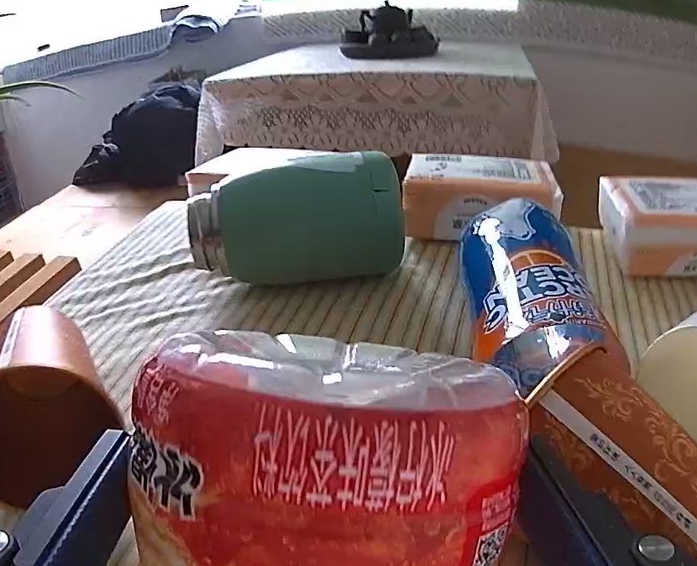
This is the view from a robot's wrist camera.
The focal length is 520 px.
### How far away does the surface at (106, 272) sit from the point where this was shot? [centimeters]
It's about 36.1 centimeters away.

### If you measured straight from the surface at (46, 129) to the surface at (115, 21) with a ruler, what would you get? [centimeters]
Around 71.1 centimeters.

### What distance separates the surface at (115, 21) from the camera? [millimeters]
The depth is 2296 millimeters.

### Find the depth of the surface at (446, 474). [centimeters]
Looks like 7.6 centimeters.

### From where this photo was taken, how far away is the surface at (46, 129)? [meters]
It's 2.116 meters away.

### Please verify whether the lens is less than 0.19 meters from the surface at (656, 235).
no

